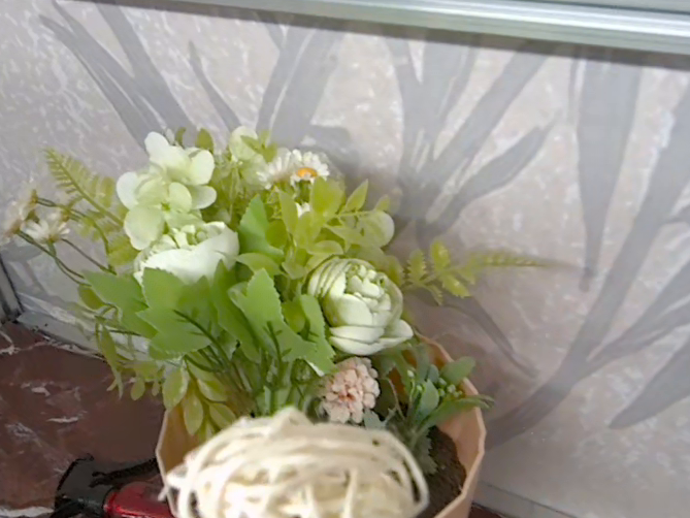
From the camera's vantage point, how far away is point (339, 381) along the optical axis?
1.401 feet

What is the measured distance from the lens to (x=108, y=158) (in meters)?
0.66

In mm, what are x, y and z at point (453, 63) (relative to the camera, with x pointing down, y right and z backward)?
(-111, 68, -450)

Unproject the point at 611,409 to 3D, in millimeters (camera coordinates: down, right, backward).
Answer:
(108, 201, -514)

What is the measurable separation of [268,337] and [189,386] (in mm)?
96

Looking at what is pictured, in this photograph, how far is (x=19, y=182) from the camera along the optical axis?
29.72 inches

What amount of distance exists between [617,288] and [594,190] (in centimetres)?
6.8

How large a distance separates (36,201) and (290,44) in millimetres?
206

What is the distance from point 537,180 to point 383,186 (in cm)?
11.7

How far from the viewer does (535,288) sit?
50.0 centimetres

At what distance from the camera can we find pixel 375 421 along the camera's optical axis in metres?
0.43

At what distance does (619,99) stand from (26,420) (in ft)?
2.02

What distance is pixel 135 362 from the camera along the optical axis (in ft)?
1.40

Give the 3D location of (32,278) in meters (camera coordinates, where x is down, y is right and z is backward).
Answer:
(0.026, -0.376, -0.842)

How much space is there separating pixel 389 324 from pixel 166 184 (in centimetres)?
13.5

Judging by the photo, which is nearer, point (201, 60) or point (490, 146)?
point (490, 146)

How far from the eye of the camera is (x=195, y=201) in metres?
0.36

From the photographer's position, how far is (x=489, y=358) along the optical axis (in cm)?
55.0

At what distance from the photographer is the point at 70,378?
0.75 metres
